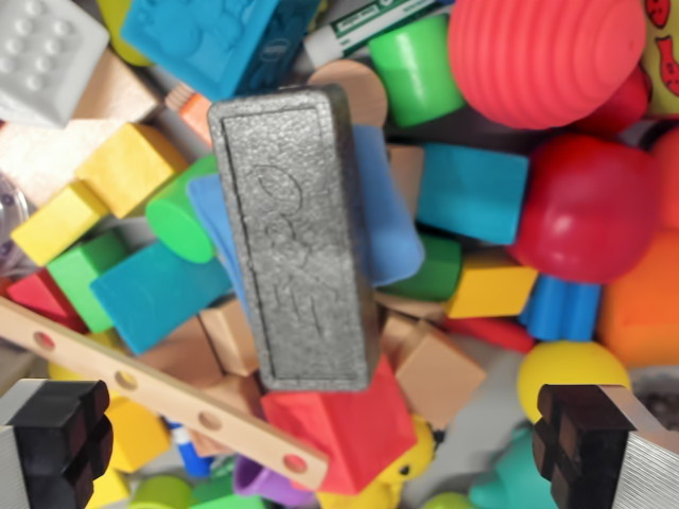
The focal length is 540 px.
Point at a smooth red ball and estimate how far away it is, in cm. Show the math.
Location: (590, 222)
Opposite edges: (573, 280), (607, 141)
Span in pixels = √((607 − 573)² + (280 − 141)²) = 143 px
Actual span ≈ 6.9 cm
Depth = focal length × actual span / span in pixels = 540 × 6.9 / 143 = 26.1 cm
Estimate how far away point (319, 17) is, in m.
0.28
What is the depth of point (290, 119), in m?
0.20
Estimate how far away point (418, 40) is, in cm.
25.3
